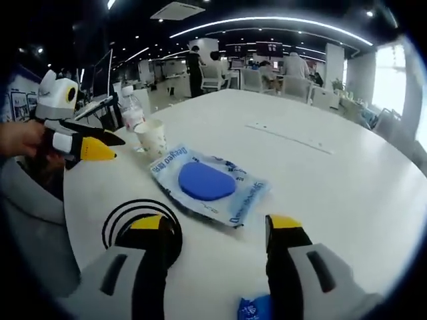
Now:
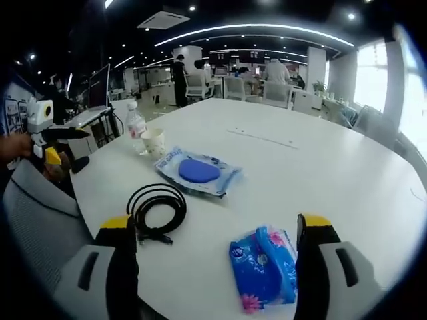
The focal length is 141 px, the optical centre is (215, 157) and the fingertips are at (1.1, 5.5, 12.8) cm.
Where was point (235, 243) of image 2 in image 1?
[248, 301]
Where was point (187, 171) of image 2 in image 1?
[189, 180]
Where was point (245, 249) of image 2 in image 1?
[262, 312]
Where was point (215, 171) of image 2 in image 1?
[230, 182]
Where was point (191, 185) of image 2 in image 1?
[192, 204]
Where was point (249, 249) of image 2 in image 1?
[267, 311]
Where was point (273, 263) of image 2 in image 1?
out of view
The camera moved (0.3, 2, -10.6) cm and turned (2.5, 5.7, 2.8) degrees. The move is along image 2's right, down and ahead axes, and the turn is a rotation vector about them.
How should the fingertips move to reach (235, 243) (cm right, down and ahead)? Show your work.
In image 1: (248, 301)
Lens distortion: too large to triangulate
Depth by eye ≈ 18.6 cm
Right of the camera ≈ 3.0 cm
Down from the camera ≈ 13.2 cm
Offset = (right, down, depth) - fingertips = (3.0, 13.2, 18.6) - (1.1, 5.5, 12.8) = (1.9, 7.7, 5.8) cm
Is that point where the fingertips would close? no
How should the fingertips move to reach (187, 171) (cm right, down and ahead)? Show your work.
In image 1: (189, 180)
Lens distortion: small
Without the rotation = (189, 180) rotated by (-2.5, -5.7, -2.8) degrees = (175, 189)
Shift in y = 189 - 171 = 18 px
Pixels from centre = 189 - 157 = 32 px
Depth = (focal length · move down - pixels from centre · move ahead) / shift = (141 · 2 - 32 · (-10.6)) / 18 = (282 - (-339.2)) / 18 = 621.2 / 18 = 34.5 cm
Right of the camera ≈ -7.1 cm
Down from the camera ≈ 3.5 cm
Offset = (right, down, depth) - fingertips = (-7.1, 3.5, 34.5) - (1.1, 5.5, 12.8) = (-8.2, -2.0, 21.7) cm
Is that point where the fingertips would close? no
